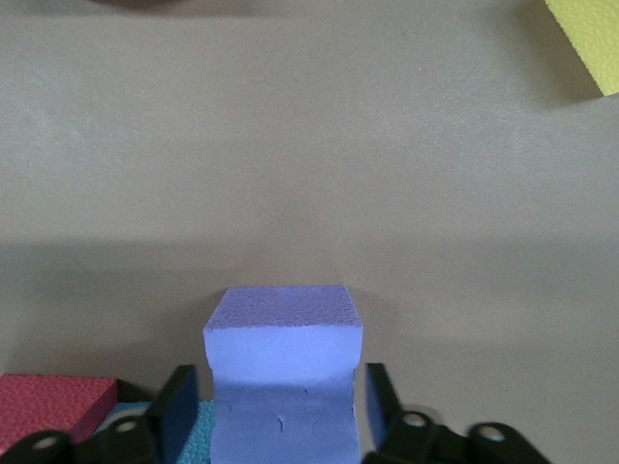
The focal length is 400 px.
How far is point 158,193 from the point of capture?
0.644 feet

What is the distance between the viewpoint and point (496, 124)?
0.199 meters

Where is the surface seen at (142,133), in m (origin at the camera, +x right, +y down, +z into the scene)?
(-0.082, -0.048, 0.193)

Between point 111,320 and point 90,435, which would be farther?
point 111,320

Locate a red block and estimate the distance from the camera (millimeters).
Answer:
(40, 407), 178 millimeters

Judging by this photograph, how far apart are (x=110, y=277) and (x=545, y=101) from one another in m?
0.238

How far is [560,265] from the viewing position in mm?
208

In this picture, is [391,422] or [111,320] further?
[111,320]

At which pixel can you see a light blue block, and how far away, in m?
[198, 448], 0.178 m

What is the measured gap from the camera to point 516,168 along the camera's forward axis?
0.202 meters

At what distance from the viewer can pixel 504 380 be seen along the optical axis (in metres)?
0.214

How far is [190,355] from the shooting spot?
0.677 ft

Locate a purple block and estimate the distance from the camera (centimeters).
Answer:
[282,366], 14.0 centimeters

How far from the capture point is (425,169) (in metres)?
0.200

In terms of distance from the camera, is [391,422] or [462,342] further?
[462,342]

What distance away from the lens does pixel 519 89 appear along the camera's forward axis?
0.647ft

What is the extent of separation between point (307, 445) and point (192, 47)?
0.181m

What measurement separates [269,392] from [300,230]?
84 millimetres

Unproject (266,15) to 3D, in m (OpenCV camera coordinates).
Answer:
(-0.021, -0.104, 0.189)

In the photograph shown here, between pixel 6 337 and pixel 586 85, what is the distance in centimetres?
32.4
